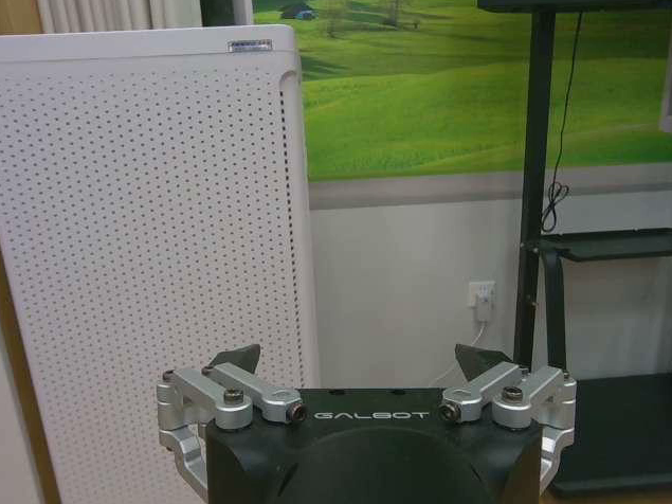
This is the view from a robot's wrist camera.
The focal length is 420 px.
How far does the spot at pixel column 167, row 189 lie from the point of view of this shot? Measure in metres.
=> 0.71 metres, roughly.
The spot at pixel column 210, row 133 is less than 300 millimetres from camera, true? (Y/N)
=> N.
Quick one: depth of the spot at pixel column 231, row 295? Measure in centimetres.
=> I'd say 76 centimetres.
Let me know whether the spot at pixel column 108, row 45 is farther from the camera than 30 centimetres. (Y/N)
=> Y.
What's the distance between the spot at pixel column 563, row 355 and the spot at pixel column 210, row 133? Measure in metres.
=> About 0.98 metres apart.
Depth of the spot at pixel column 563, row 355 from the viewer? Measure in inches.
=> About 41 inches from the camera.
